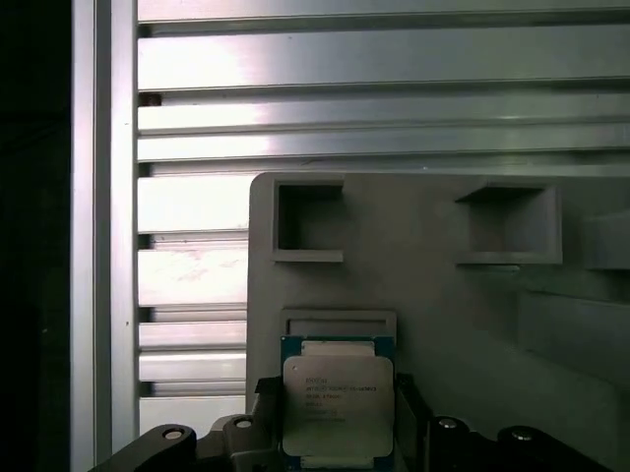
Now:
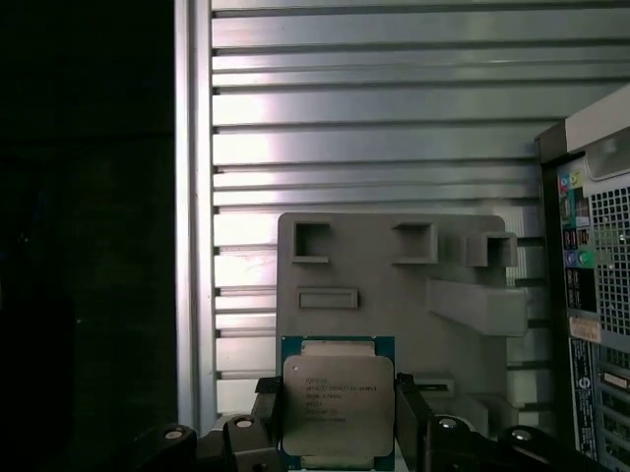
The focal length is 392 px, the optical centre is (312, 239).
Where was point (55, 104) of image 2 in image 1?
[19, 80]
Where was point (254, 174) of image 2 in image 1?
[210, 107]
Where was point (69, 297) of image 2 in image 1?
[33, 302]
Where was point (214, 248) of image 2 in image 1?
[138, 236]
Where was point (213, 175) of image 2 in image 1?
[137, 109]
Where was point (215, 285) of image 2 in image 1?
[139, 302]
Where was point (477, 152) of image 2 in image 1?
[604, 69]
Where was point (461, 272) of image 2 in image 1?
[580, 280]
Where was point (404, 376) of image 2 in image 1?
on the gripper
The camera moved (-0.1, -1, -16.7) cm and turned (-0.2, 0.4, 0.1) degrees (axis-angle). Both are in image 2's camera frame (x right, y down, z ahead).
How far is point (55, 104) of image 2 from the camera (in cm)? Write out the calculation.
Match in image 1: (19, 80)
Lens distortion: small
With the camera's turn undone = (19, 80) rotated by (0.2, -0.4, -0.1) degrees = (14, 78)
Parallax in x = 14 - 55 = -41 px
Pixels from centre = 14 - 312 = -298 px
Depth = (focal length * move right - pixels from centre * move ahead) / parallax = (392 * (-0.1) - (-298) * (-16.7)) / (-41) = (-39.2 - 4976.6) / (-41) = -5015.8 / (-41) = 122.3 cm
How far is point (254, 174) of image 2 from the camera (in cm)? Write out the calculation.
Match in image 1: (210, 107)
Lens distortion: small
With the camera's turn undone = (210, 107) rotated by (0.2, -0.4, -0.1) degrees = (207, 105)
Parallax in y = 105 - 174 = -69 px
Pixels from centre = 105 - 239 = -134 px
Depth = (focal length * move down - pixels from centre * move ahead) / parallax = (392 * (-1) - (-134) * (-16.7)) / (-69) = (-392 - 2237.8) / (-69) = -2629.8 / (-69) = 38.1 cm
